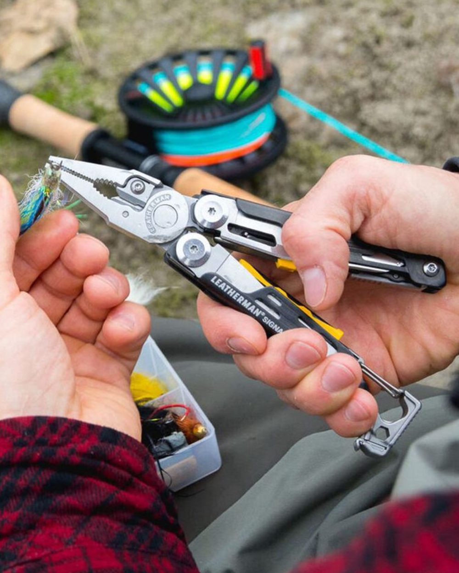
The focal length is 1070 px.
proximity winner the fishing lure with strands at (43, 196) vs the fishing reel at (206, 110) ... the fishing lure with strands
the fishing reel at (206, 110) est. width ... 109 millimetres
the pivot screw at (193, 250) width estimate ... 13 millimetres
